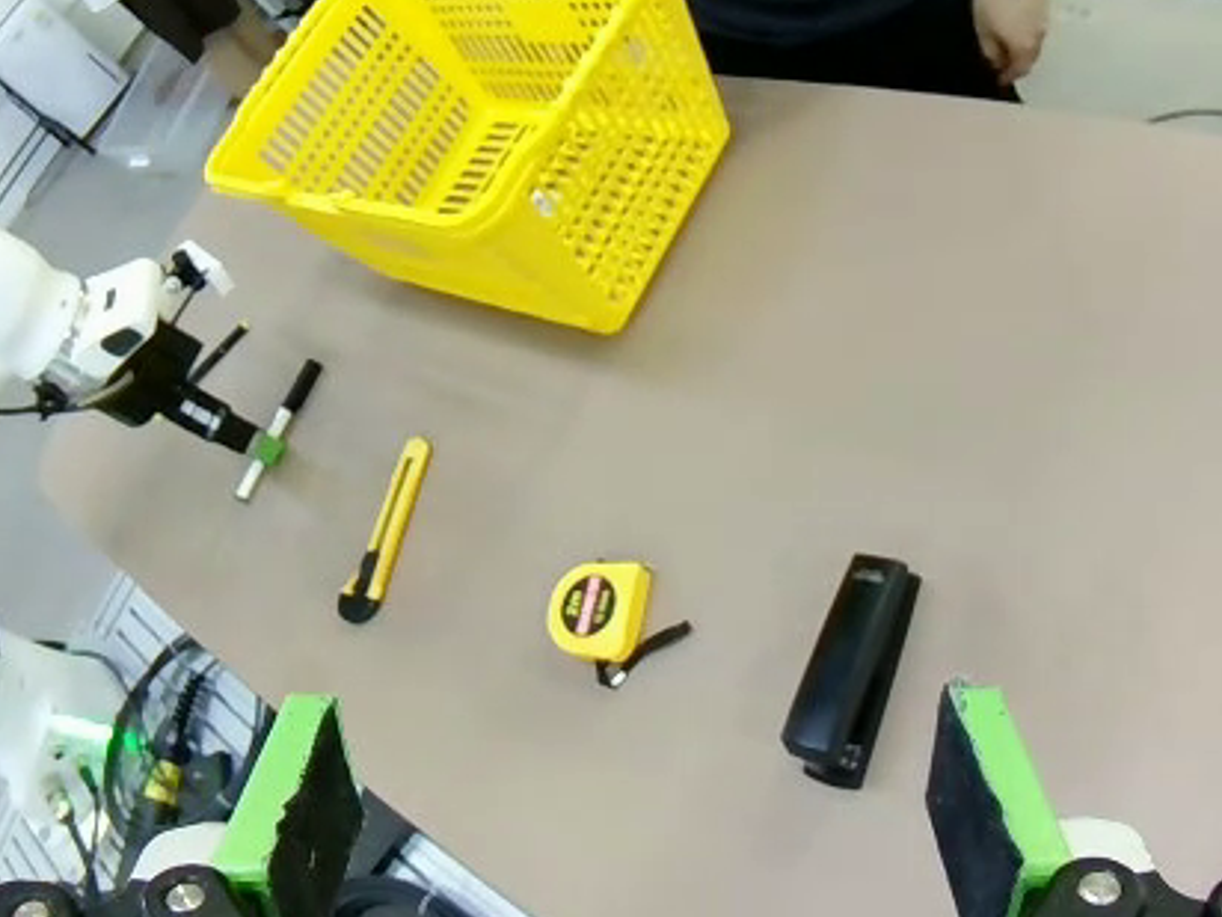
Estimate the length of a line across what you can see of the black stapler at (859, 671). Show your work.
Physical span ~ 4.3 cm
Opposite edges: (810, 657), (890, 680)
Apparent span = sqrt((890 - 810)**2 + (680 - 657)**2) = 83 px
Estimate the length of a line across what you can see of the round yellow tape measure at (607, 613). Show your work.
Physical span ~ 6.8 cm
Opposite edges: (574, 567), (639, 656)
Apparent span = sqrt((639 - 574)**2 + (656 - 567)**2) = 110 px
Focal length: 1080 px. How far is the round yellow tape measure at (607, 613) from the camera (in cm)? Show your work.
Depth = focal length * physical span / apparent span = 1080 * 6.8 / 110 = 66.8 cm
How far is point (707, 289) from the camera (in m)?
0.741
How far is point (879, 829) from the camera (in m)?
0.511
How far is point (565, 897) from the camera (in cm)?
57.3
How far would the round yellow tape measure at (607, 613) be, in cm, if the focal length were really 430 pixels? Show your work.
Depth = focal length * physical span / apparent span = 430 * 6.8 / 110 = 26.6 cm
